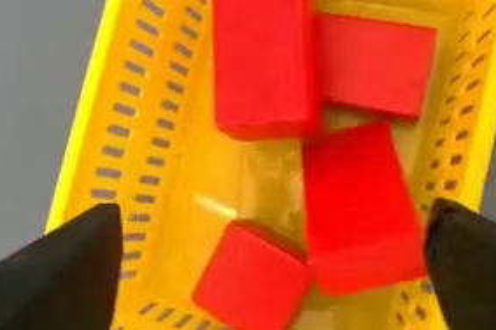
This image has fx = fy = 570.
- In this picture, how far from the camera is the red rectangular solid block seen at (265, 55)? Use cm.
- 17.1 cm
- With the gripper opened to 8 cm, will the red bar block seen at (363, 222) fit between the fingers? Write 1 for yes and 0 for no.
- 1
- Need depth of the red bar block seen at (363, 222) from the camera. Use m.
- 0.167 m
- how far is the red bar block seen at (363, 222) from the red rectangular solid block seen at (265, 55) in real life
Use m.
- 0.057 m
